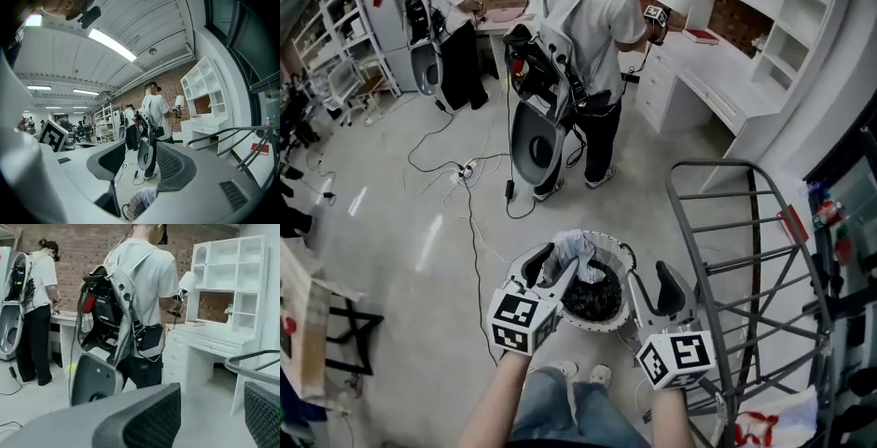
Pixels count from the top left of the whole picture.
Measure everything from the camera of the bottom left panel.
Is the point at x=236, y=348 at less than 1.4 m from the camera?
yes
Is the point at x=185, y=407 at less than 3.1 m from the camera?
yes
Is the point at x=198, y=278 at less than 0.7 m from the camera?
no
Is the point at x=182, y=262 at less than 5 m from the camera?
yes
